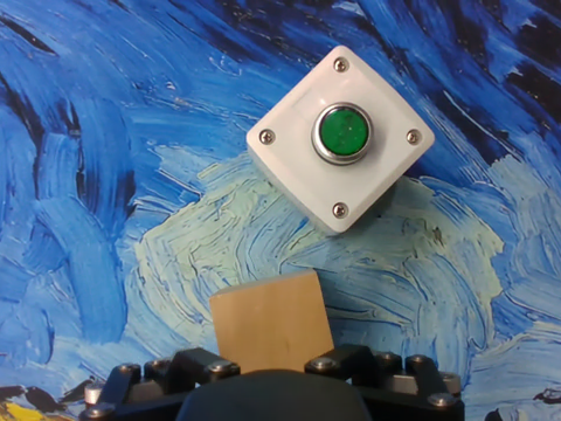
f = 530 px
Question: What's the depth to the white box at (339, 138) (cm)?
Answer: Depth: 25.1 cm.

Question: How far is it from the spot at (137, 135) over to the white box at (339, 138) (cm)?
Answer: 14.5 cm or so.

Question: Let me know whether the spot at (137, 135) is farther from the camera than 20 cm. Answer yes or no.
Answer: Yes

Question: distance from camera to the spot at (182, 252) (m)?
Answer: I'd say 0.328 m.

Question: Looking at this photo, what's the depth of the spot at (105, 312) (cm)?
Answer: Looks like 32.5 cm.

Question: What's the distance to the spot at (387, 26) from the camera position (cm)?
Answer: The spot at (387, 26) sits about 34.1 cm away.

